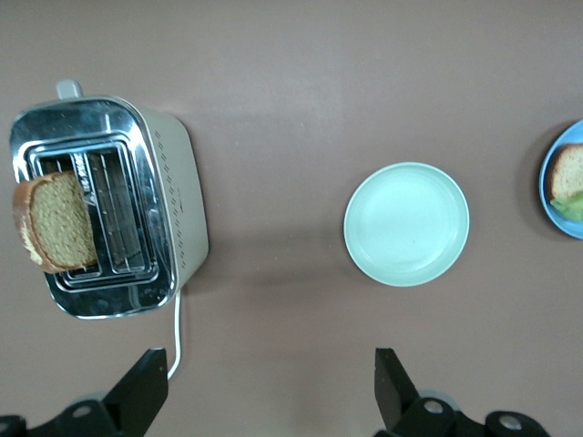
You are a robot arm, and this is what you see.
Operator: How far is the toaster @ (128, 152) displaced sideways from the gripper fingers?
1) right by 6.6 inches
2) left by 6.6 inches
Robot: 2
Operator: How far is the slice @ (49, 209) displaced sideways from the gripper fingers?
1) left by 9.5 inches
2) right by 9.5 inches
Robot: 1
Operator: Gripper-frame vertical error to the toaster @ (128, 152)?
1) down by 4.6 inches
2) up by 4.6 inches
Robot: 2
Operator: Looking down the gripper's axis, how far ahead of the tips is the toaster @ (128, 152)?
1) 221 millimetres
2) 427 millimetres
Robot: 1
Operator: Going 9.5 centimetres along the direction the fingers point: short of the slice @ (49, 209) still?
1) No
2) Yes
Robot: 2
